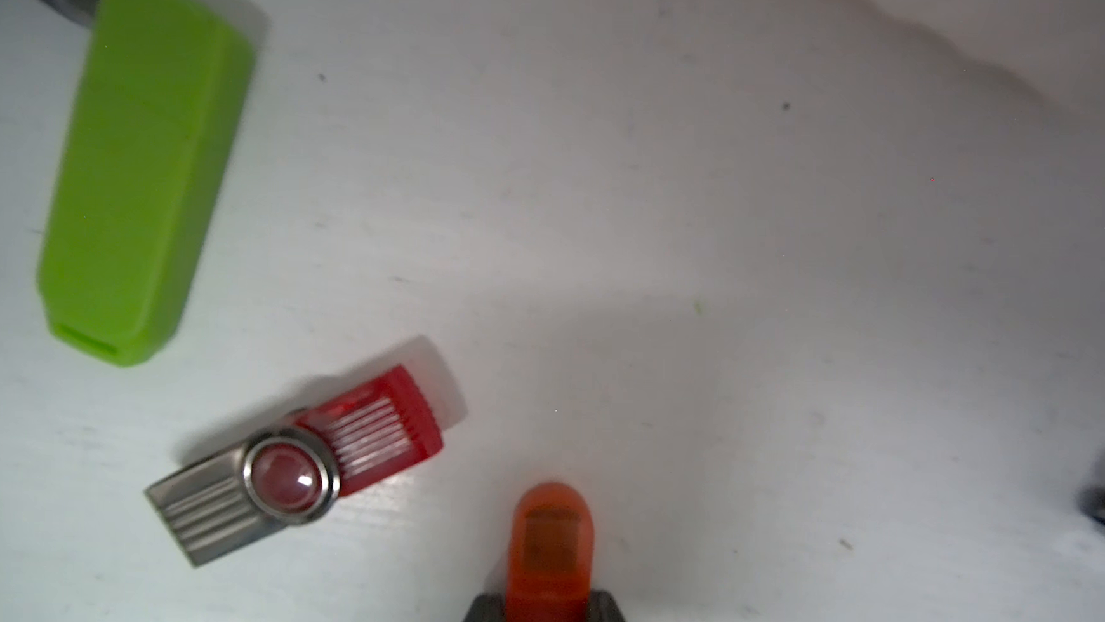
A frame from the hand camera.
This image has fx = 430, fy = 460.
how long is the metal flash drive at 271,483
I need it in centimeters. A rough figure will do.
5 cm
Does the metal flash drive at 271,483 measure wider than 4 cm across? Reply YES or NO.
NO
